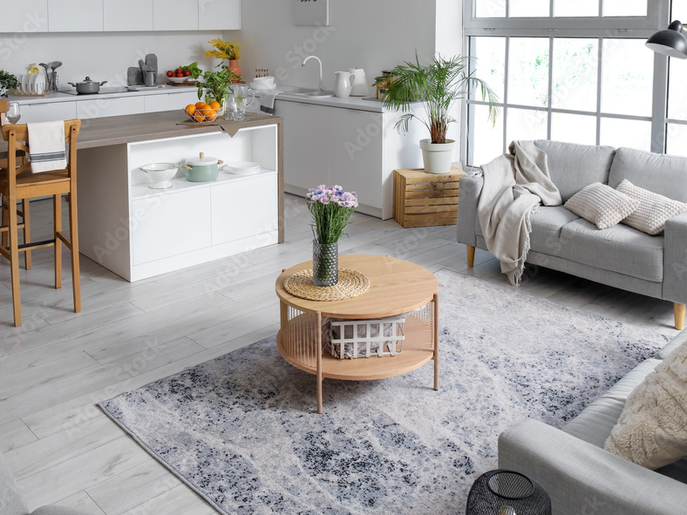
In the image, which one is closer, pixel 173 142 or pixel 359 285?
pixel 359 285

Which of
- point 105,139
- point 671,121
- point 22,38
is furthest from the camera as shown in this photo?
point 22,38

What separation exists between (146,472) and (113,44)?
16.9ft

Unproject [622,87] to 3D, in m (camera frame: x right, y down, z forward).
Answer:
(1.80, -1.10, 5.06)

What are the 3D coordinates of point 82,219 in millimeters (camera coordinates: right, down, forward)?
(-1618, -238, 4839)

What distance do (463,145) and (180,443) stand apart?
13.2ft

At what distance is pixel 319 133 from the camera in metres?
6.18

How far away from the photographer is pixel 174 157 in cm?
476

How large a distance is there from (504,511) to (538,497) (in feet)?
0.28

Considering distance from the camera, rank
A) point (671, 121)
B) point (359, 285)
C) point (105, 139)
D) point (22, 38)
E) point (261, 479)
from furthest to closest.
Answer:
point (22, 38), point (671, 121), point (105, 139), point (359, 285), point (261, 479)

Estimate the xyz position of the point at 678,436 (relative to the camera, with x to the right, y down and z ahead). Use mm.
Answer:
(780, 416, 1839)

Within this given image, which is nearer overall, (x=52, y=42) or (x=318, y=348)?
(x=318, y=348)

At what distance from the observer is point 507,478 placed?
67.6 inches

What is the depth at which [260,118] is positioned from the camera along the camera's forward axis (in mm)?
4873

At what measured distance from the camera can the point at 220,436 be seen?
2913 millimetres

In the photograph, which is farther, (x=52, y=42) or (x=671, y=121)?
(x=52, y=42)

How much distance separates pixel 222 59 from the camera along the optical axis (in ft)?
24.7

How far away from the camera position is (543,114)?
18.1 feet

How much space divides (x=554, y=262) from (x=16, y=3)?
4426 millimetres

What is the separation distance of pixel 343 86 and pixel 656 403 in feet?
15.1

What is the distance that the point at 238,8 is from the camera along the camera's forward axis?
7.32 meters

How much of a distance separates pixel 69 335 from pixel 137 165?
4.03 ft

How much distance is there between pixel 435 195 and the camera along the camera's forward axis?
566cm
